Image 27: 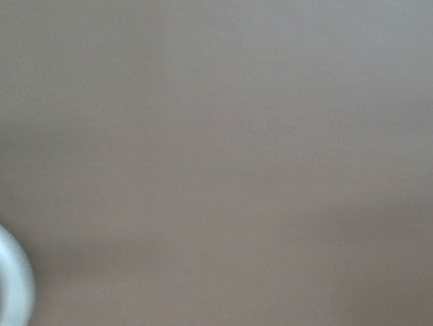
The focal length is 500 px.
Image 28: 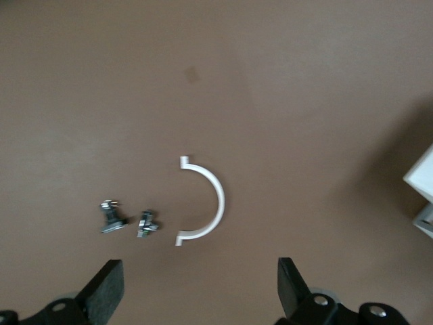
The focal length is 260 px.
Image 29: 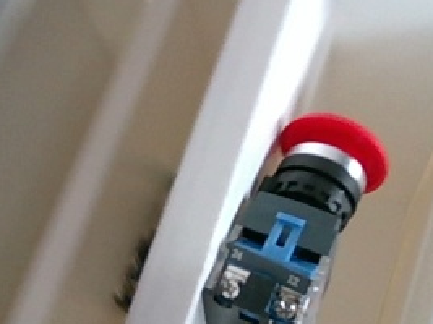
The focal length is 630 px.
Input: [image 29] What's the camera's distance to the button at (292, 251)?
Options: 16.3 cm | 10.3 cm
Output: 16.3 cm
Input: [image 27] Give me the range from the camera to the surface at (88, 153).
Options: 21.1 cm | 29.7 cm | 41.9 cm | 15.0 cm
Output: 41.9 cm
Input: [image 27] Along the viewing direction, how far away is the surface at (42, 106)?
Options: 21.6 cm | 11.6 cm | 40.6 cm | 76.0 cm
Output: 40.6 cm
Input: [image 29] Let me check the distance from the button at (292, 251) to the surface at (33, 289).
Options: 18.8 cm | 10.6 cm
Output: 10.6 cm
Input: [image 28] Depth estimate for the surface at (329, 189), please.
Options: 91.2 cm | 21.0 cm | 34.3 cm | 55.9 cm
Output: 55.9 cm
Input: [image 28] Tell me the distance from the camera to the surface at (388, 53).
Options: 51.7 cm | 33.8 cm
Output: 51.7 cm
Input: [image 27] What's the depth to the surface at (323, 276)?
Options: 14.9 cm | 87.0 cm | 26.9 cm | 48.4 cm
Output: 48.4 cm
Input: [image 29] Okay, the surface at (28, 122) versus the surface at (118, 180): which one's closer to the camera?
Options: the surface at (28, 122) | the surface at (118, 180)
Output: the surface at (118, 180)
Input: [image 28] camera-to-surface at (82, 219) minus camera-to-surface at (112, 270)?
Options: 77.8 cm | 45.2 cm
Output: 45.2 cm
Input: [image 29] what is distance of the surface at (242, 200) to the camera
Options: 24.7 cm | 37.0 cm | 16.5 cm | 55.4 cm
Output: 16.5 cm
